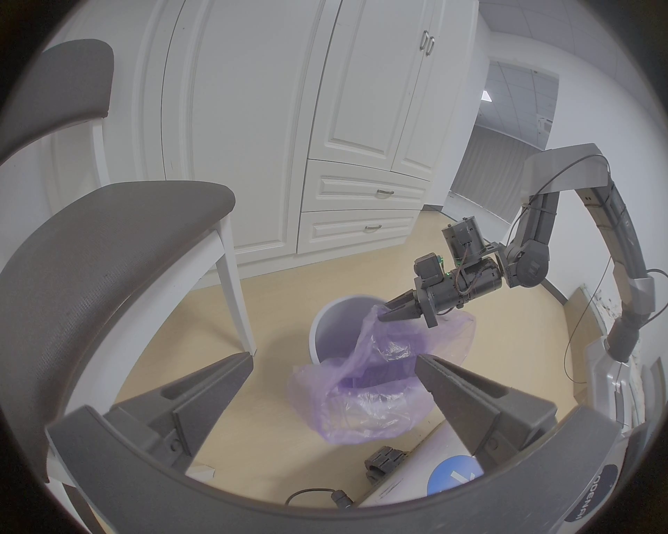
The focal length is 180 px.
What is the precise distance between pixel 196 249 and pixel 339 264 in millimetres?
703

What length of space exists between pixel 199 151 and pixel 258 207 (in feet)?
0.769

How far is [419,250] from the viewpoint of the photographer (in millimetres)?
1160

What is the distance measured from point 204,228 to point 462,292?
0.347 meters

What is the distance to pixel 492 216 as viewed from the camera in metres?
4.142

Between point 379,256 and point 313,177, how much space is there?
595mm

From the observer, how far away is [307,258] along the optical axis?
0.786 meters

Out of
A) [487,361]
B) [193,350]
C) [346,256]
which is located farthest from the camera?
[346,256]

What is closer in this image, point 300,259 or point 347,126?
point 347,126

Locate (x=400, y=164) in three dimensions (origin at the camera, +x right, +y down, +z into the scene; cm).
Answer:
(29.9, -46.2, 71.7)

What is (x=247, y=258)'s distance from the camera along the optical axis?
60.9 centimetres

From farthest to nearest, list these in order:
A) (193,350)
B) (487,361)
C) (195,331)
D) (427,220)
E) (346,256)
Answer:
(427,220) → (346,256) → (487,361) → (195,331) → (193,350)

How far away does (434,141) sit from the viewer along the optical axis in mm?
723

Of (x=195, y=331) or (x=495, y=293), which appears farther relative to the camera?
(x=495, y=293)

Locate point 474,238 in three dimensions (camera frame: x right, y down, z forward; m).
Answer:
(0.209, -0.043, 0.226)

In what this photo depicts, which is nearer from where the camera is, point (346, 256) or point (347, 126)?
point (347, 126)

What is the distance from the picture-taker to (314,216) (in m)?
0.656

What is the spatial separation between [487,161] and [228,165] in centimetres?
666.4

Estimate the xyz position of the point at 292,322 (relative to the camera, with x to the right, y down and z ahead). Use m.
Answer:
(-0.136, 0.179, 0.568)

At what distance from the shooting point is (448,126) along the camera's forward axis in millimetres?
695

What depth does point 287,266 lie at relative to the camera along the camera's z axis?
752mm

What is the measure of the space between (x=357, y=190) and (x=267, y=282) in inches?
20.15

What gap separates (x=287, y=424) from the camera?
1.090ft
